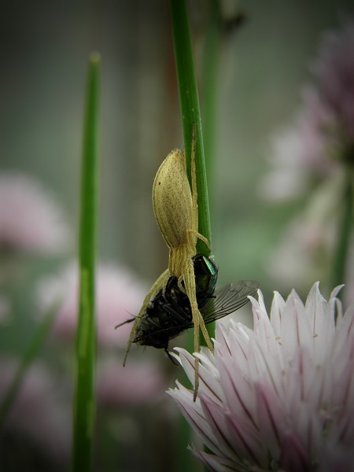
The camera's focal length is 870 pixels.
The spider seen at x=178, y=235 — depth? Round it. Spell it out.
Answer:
seven centimetres
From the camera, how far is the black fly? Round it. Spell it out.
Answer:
seven centimetres
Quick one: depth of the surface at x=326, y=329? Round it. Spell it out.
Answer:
six centimetres
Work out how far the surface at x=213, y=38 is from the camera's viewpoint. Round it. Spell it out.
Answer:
nine centimetres
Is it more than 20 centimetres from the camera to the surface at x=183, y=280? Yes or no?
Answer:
no
